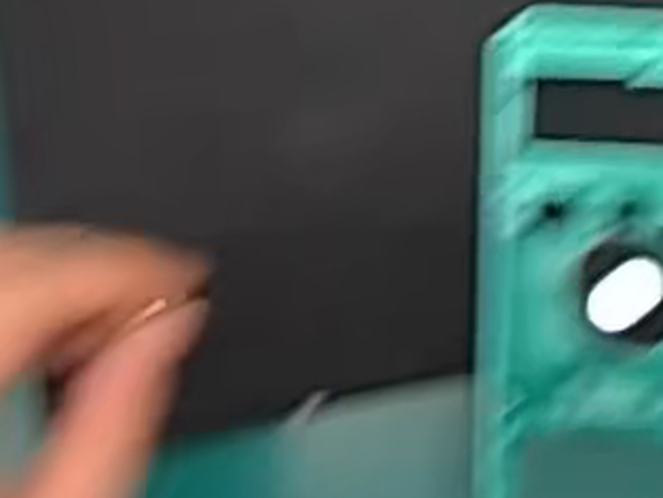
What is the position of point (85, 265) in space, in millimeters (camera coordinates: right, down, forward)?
(-55, 4, 352)

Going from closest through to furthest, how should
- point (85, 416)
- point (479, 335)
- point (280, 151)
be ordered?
point (85, 416), point (479, 335), point (280, 151)

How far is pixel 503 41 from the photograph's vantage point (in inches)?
17.02

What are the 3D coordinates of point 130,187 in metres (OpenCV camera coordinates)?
(-0.060, -0.018, 0.465)

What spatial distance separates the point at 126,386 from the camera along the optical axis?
1.160ft

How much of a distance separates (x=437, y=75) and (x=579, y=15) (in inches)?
2.40

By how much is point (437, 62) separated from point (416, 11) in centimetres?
1.7

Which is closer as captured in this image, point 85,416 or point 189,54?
point 85,416

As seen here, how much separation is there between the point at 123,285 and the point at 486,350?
0.120m

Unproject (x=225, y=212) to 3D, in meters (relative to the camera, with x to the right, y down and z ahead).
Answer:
(-0.032, -0.011, 0.470)

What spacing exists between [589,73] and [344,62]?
0.273 ft

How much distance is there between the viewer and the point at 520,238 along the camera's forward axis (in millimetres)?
430

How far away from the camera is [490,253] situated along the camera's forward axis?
1.410 feet

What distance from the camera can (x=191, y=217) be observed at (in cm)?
46.8

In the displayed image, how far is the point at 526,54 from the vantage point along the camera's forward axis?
17.01 inches

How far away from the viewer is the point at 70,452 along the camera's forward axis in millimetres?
343

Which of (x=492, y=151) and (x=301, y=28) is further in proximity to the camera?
(x=301, y=28)

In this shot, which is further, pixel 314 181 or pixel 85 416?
pixel 314 181

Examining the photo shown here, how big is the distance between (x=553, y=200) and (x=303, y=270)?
3.31 inches

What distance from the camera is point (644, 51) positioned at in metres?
0.431

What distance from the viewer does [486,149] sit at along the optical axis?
432mm

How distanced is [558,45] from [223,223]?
0.116 m

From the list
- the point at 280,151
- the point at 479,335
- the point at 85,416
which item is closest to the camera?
the point at 85,416
